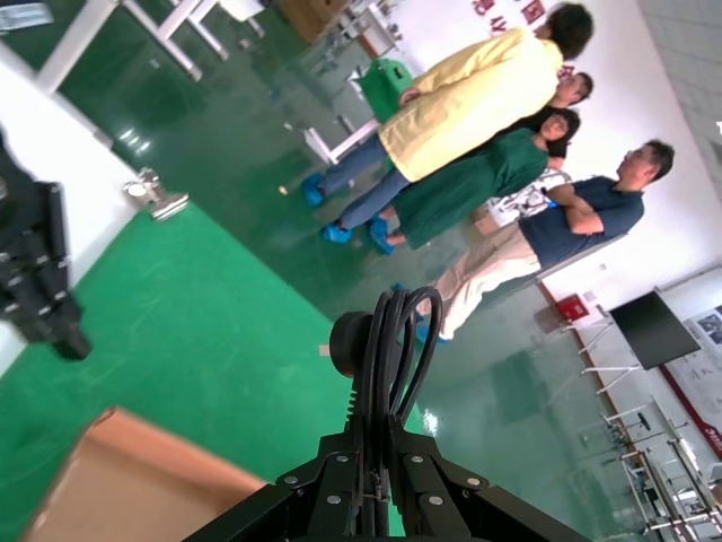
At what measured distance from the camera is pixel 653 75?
15.560ft

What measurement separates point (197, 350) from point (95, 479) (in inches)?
7.00

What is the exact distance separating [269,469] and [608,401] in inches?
215.08

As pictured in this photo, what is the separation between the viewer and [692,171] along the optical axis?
5.059m

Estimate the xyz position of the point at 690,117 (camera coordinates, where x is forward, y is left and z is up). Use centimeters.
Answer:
(478.3, -358.7, 169.9)

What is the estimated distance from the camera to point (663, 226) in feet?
17.508

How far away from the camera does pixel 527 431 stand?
304.7cm

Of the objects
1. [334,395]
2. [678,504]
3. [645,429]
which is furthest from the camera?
[645,429]

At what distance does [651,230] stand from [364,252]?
4.437 m

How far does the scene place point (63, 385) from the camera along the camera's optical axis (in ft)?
1.252

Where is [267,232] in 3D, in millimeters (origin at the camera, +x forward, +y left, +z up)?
(2090, 451, 194)

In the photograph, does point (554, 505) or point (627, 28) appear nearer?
point (554, 505)

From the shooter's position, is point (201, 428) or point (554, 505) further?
point (554, 505)

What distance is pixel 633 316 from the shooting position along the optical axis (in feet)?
17.441

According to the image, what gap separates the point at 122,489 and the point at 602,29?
18.781 feet

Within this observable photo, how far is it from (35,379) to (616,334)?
599.9 cm

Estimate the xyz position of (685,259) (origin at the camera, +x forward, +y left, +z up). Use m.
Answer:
(5.424, -3.994, 0.175)

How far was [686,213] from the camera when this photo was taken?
5.243m

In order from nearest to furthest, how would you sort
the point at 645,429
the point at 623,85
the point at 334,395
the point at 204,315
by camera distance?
1. the point at 204,315
2. the point at 334,395
3. the point at 645,429
4. the point at 623,85

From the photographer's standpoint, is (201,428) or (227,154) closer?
(201,428)

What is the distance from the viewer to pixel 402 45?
15.680ft

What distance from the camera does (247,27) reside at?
10.364 ft

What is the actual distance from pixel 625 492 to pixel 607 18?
4660 millimetres
